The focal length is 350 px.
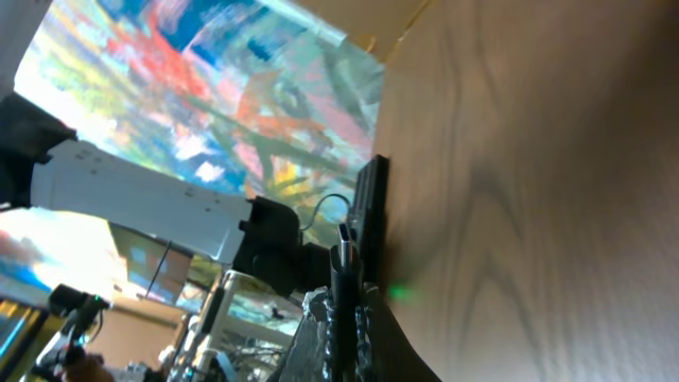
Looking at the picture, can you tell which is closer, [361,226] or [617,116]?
[617,116]

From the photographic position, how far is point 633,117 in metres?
0.213

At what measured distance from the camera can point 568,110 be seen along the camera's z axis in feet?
0.854

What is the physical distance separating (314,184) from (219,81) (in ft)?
1.587

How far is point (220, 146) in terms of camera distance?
1.196 metres

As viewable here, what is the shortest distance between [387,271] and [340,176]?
80.6cm

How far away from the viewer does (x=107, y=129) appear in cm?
124.3

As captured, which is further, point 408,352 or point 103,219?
point 103,219

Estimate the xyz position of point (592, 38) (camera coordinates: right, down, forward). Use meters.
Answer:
(0.201, -0.118, 0.267)

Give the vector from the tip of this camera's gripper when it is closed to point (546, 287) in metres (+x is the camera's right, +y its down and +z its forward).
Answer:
(0.135, 0.028, 0.124)

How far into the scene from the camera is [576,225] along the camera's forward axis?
218mm

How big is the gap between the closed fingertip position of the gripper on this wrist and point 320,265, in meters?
0.317

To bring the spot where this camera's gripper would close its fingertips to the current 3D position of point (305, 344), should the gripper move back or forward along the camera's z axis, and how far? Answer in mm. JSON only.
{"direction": "back", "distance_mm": 30}

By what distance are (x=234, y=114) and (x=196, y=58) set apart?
0.192 m

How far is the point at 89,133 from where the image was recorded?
1.279 m

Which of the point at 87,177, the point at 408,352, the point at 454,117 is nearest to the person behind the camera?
the point at 408,352

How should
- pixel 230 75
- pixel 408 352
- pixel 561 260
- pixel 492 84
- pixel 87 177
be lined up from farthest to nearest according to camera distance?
pixel 230 75
pixel 492 84
pixel 87 177
pixel 561 260
pixel 408 352

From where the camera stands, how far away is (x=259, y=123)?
1.068m

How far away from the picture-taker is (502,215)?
27.9cm

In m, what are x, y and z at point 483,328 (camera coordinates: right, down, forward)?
(0.108, 0.102, 0.250)

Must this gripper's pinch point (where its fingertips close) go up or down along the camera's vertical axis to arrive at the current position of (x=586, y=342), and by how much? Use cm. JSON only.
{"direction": "down", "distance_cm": 4.9}

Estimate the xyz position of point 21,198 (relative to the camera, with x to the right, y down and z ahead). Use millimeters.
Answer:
(-283, 9, 307)

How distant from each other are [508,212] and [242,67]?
0.821 m

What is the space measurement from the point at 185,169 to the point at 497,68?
48.88 inches

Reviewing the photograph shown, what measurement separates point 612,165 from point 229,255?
1.077 feet

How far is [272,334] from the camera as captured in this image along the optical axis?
5.118 ft

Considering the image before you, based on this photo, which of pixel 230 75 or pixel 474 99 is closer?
pixel 474 99
